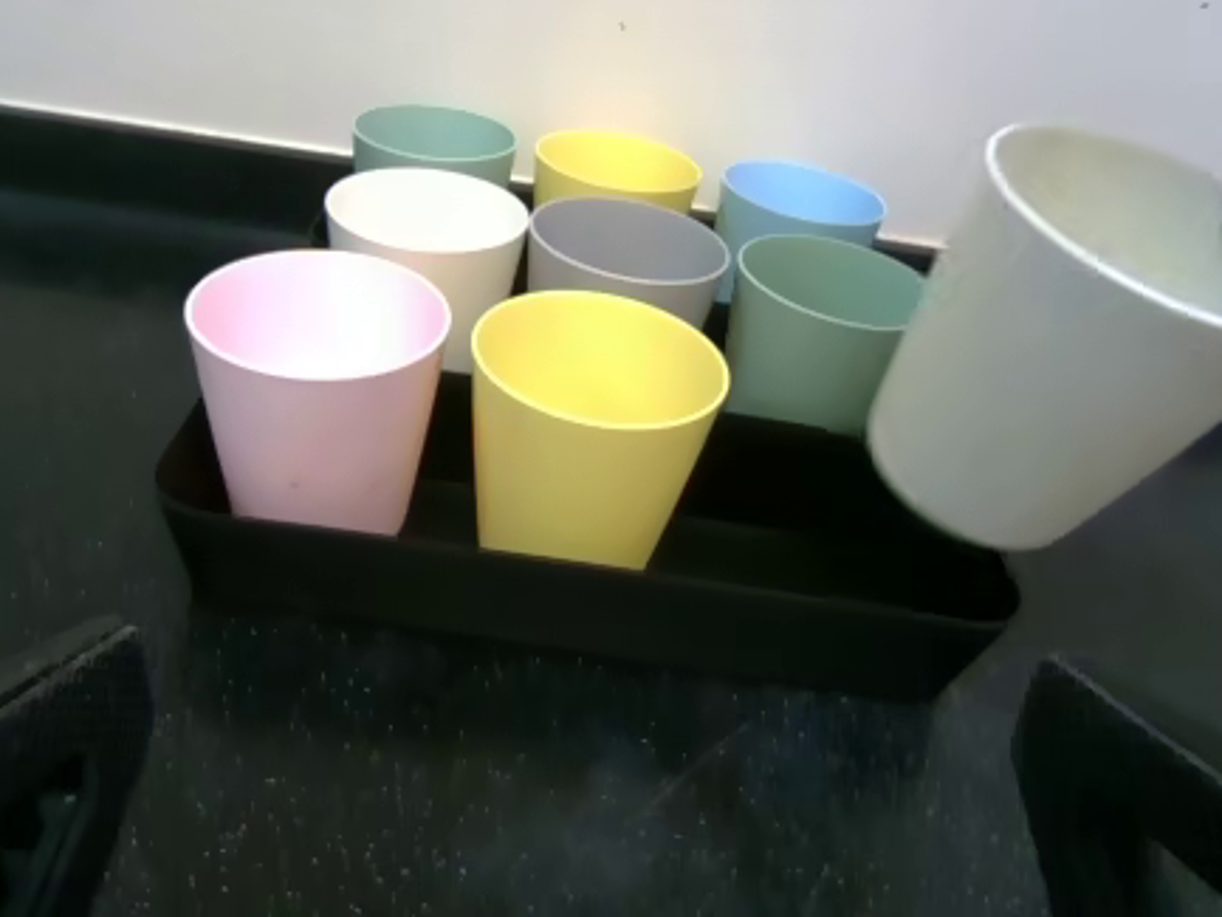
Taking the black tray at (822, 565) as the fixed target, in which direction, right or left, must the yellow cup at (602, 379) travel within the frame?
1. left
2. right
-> 2. right
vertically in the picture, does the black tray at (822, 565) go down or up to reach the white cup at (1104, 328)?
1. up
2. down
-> 1. up
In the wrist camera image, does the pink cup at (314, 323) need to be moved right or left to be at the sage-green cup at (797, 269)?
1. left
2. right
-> 2. right
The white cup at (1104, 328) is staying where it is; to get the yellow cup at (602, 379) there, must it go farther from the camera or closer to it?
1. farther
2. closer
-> 2. closer
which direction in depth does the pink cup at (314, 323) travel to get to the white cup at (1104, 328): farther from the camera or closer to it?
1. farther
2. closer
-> 2. closer
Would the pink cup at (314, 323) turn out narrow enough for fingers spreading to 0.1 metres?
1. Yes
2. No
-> 1. Yes
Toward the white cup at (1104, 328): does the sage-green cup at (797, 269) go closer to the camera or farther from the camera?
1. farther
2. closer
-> 2. closer
